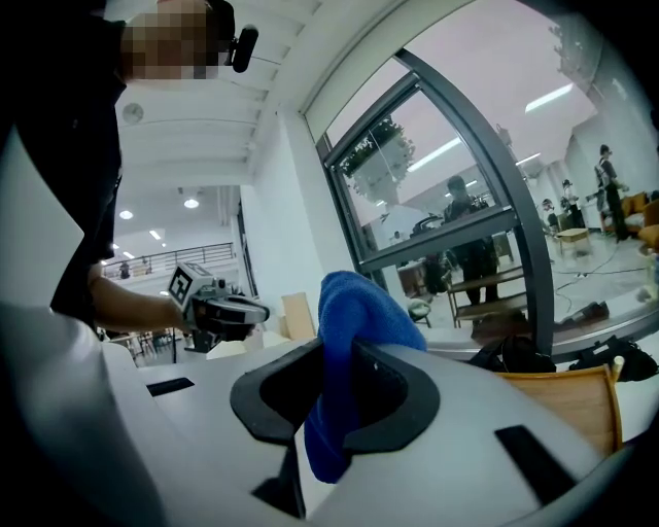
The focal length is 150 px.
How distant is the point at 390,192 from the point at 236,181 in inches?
83.49

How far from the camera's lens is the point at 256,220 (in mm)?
1962

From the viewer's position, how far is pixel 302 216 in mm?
959

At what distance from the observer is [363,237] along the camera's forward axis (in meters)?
1.03

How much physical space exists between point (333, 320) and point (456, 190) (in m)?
0.80

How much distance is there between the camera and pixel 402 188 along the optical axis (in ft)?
2.54

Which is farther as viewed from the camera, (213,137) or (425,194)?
(213,137)

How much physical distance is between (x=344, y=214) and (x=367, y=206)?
0.17 metres

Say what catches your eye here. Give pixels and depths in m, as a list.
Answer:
- blue cloth (345, 340): 0.094 m

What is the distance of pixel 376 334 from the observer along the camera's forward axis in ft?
0.31

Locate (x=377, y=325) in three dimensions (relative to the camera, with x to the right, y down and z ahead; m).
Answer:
(0.026, 0.042, 0.096)

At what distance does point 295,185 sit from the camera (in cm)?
98.3

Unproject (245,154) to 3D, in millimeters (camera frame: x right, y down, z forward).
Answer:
(-1265, -1476, 1713)

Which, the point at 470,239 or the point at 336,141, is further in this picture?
the point at 336,141

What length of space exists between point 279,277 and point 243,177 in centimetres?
152.8

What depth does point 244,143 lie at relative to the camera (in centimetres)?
152.8

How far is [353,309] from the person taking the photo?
97 mm
